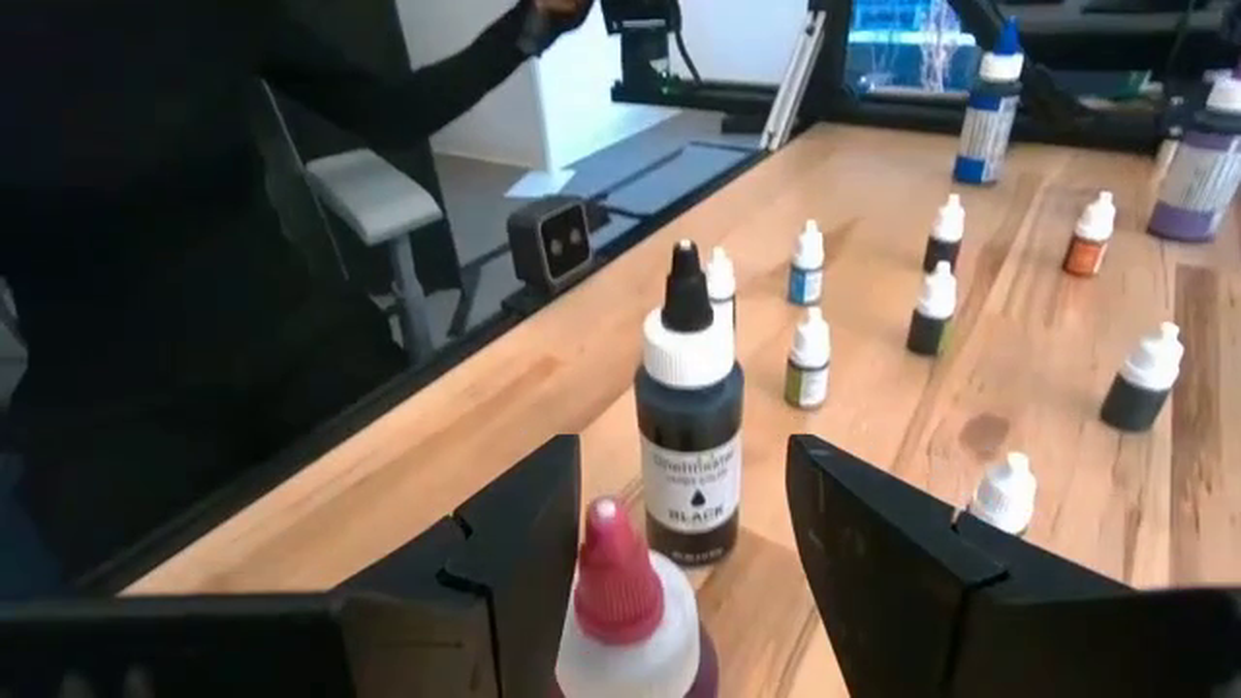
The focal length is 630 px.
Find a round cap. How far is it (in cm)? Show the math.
Pixel: (811, 338)
Edge pixels: (809, 365), (818, 309)
Span in pixels = √((818 - 809)² + (365 - 309)²) = 57 px
True span ≈ 2.5 cm
Distance = focal length × true span / span in pixels = 630 × 2.5 / 57 = 27.6 cm
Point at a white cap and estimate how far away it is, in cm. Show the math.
Pixel: (1001, 505)
Edge pixels: (983, 477), (1033, 502)
Span in pixels = √((1033 - 983)² + (502 - 477)²) = 56 px
True span ≈ 1.7 cm
Distance = focal length × true span / span in pixels = 630 × 1.7 / 56 = 19.1 cm
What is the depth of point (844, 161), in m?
0.577
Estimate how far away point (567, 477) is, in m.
0.090
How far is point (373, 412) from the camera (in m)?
0.321
